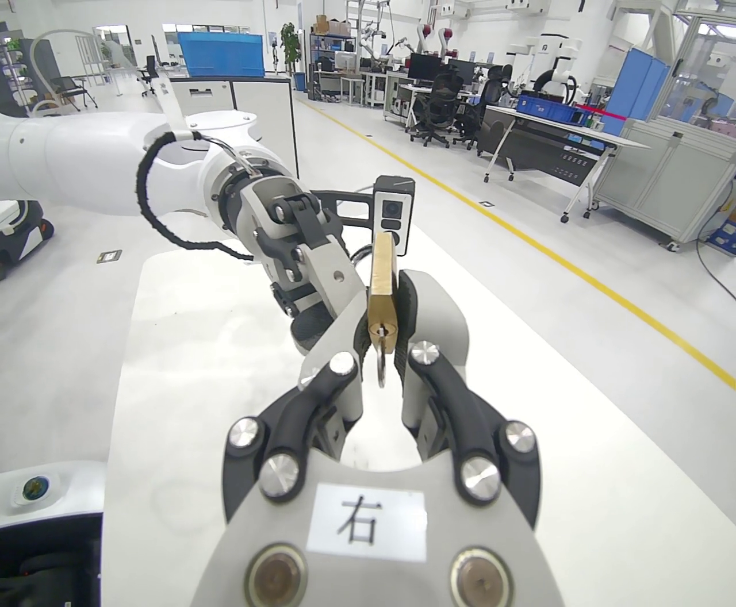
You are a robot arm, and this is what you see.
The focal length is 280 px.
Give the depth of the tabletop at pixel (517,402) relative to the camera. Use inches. approximately 14.1 in
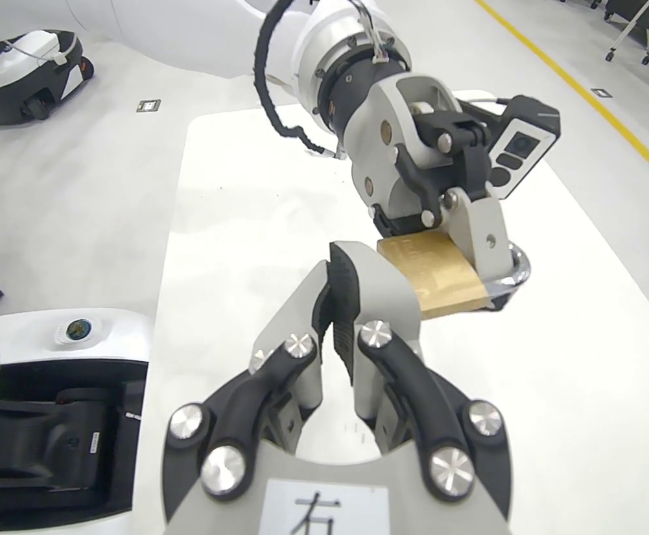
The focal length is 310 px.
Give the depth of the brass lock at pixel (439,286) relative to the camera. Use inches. approximately 5.2 in
